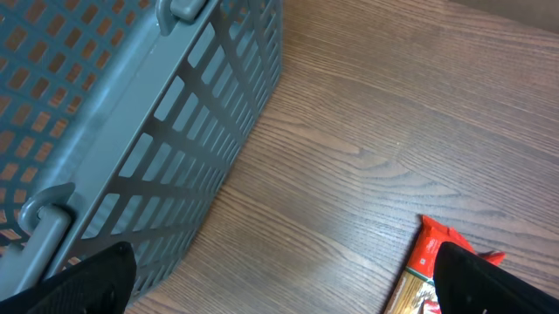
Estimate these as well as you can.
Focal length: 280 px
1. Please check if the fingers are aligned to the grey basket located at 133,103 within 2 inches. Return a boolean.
False
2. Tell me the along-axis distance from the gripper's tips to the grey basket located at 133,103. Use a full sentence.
Along the tool axis, the grey basket located at 133,103 sits beyond the tool tip by 4.3 centimetres.
